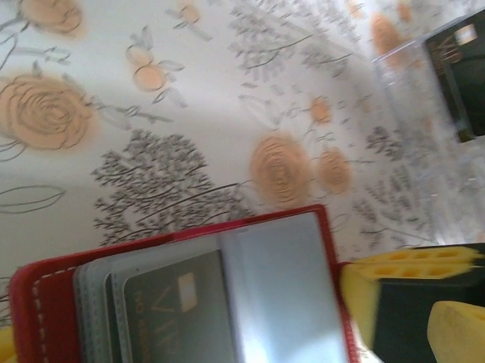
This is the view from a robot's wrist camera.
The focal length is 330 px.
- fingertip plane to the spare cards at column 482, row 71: 18 centimeters
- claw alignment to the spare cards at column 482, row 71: 16 centimeters right and 5 centimeters up
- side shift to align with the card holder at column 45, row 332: 5 centimeters left
